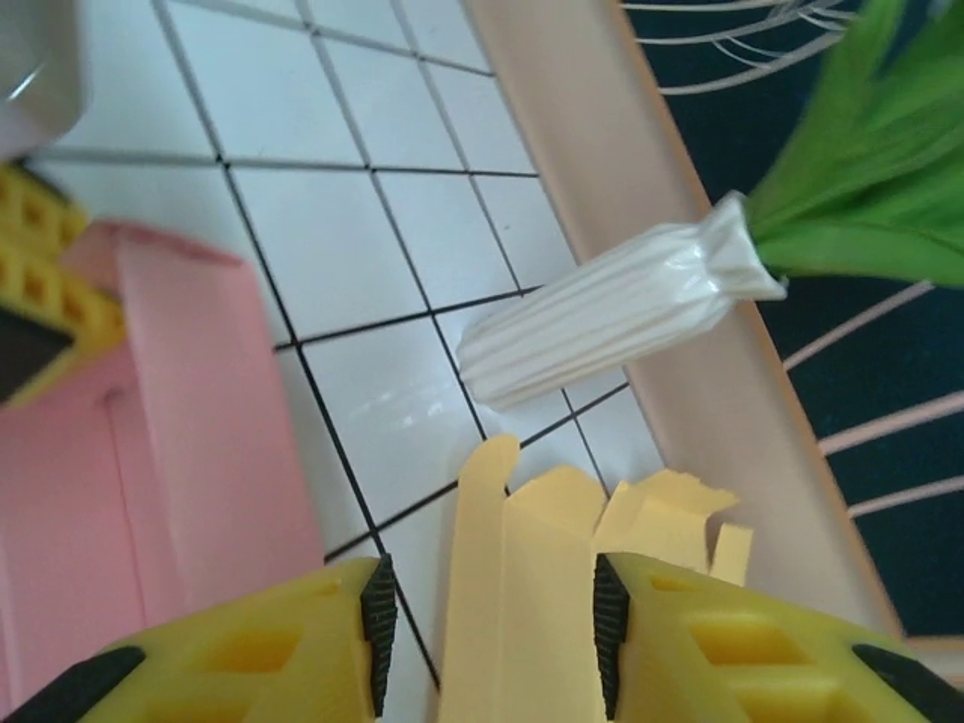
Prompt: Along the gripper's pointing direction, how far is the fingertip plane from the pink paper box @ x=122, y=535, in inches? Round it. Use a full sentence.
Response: To be level with the pink paper box @ x=122, y=535, the gripper must still advance 4 inches.

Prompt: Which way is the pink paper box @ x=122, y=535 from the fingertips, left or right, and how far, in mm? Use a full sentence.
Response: The TCP must translate sideways to align with the pink paper box @ x=122, y=535, by 132 millimeters to the left.

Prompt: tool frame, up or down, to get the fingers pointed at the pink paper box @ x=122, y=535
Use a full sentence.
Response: In the gripper's own frame, pointing straight at the pink paper box @ x=122, y=535 requires the gripper to move down.

